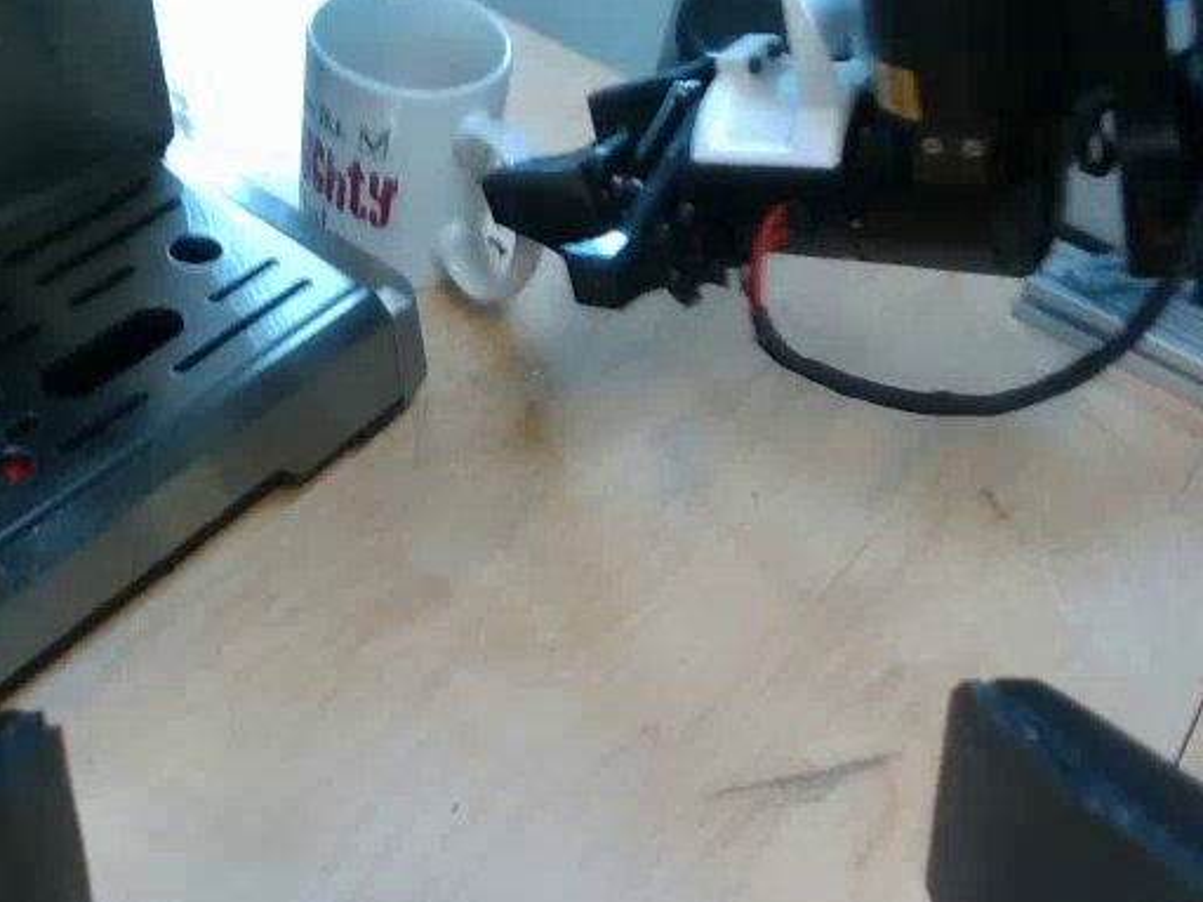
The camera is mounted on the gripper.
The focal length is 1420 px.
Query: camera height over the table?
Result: about 0.376 meters
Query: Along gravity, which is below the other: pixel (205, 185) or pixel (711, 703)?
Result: pixel (711, 703)
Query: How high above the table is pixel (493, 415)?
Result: about 0.000 meters
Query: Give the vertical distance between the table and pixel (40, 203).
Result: about 0.062 meters
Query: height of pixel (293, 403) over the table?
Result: about 0.046 meters
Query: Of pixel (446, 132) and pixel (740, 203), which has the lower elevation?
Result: pixel (446, 132)
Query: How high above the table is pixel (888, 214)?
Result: about 0.146 meters
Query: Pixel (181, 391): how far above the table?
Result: about 0.057 meters
